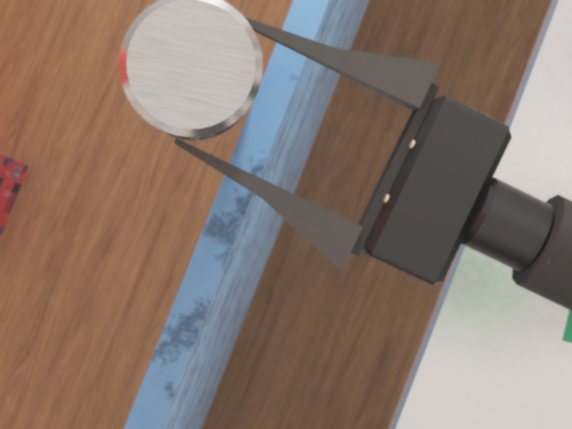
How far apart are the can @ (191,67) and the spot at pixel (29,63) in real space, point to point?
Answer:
45.0 inches.
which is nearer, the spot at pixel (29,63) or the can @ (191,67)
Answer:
The can @ (191,67).
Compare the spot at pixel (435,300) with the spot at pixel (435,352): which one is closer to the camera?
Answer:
The spot at pixel (435,352).
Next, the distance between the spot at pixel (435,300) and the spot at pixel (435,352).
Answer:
27.1 inches.
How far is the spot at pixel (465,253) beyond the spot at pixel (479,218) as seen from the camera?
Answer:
12.9 inches.
